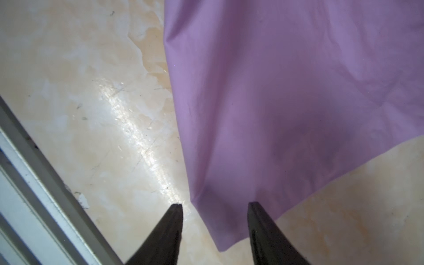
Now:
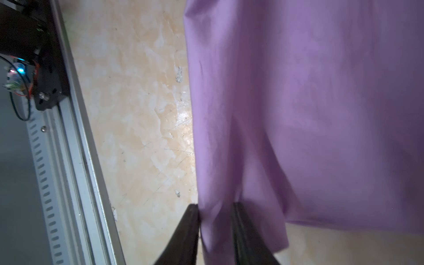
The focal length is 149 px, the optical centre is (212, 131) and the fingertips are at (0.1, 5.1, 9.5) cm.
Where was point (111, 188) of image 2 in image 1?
[65, 166]
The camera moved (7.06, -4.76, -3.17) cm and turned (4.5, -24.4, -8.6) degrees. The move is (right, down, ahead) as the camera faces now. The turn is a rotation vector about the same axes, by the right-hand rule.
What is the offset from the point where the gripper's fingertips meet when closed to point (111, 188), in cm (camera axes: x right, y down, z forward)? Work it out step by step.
Match in image 1: (65, 166)
Lens distortion: small
With the camera's turn undone = (65, 166) rotated by (-4.5, 24.4, 8.6) degrees = (153, 155)
Shift in x = 153 - 111 = 42 px
Pixels from centre = 153 - 212 = -59 px
Depth = (focal length * move right - pixels from centre * move ahead) / shift = (149 * 7.06 - (-59) * (-3.17)) / 42 = (1051.94 - 187.03) / 42 = 864.91 / 42 = 20.6 cm
Right of the camera ≈ -14.0 cm
Down from the camera ≈ 7.3 cm
Offset = (right, down, depth) - fingertips = (-14.0, 7.3, 20.6) - (0.1, 5.1, 9.5) = (-14.1, 2.2, 11.1) cm
Would closing now pinch that exact spot? no
